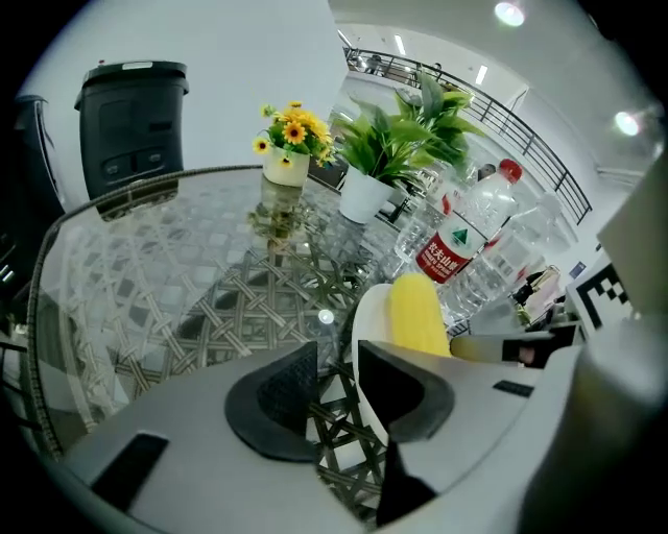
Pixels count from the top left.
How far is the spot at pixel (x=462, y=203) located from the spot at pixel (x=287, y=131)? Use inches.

About 11.1 inches.

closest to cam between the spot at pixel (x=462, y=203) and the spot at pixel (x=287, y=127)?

The spot at pixel (x=462, y=203) is nearer.

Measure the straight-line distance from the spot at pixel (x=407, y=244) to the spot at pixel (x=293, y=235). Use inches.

About 7.8 inches, straight-line.

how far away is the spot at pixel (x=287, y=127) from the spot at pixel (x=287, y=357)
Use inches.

Roughly 12.0 inches in a straight line.

